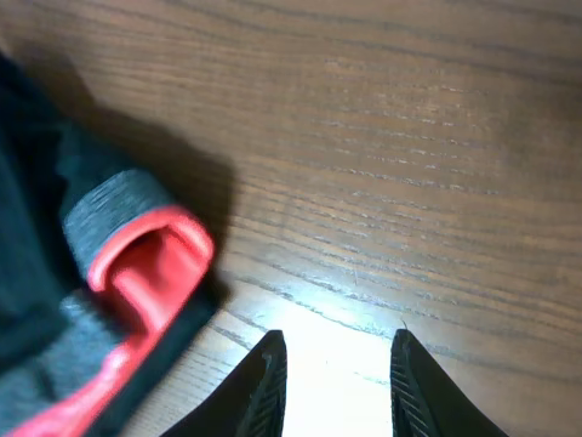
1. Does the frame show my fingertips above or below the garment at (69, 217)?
below
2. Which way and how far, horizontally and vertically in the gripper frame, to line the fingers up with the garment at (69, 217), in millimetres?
154 left, 21 down
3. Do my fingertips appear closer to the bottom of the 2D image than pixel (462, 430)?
no
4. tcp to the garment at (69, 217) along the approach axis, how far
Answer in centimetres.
12.8
